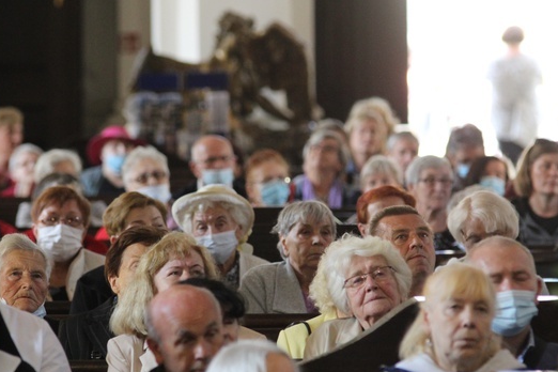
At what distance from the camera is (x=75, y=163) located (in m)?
20.2

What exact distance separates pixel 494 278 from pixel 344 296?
2.83 ft

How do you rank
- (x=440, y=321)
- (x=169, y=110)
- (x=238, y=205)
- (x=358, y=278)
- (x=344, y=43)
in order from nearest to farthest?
(x=440, y=321) → (x=358, y=278) → (x=238, y=205) → (x=169, y=110) → (x=344, y=43)

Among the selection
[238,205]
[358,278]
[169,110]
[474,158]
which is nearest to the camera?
[358,278]

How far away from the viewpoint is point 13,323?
946 centimetres

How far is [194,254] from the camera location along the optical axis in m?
10.7

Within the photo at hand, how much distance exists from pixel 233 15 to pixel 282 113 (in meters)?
1.10

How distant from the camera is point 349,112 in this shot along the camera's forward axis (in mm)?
32678

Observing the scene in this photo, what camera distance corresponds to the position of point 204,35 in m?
30.6

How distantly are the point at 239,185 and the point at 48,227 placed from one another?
14.8 feet

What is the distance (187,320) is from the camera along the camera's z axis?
8760 millimetres

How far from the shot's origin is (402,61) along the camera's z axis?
3272 centimetres

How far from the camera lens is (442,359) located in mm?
8852

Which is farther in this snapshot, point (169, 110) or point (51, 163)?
point (169, 110)

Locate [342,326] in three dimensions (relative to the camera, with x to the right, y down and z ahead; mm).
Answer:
(230, 508, 10750)

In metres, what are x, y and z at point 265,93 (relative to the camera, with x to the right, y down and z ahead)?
(-0.13, -0.93, 30.05)

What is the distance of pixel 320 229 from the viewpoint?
13.0 metres

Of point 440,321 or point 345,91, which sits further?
point 345,91

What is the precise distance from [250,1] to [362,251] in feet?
66.5

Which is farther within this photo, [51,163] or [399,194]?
[51,163]

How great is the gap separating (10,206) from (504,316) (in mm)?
9331

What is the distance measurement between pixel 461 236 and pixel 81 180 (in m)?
7.82

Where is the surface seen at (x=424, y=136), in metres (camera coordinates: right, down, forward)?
(1.55, -0.53, 31.60)
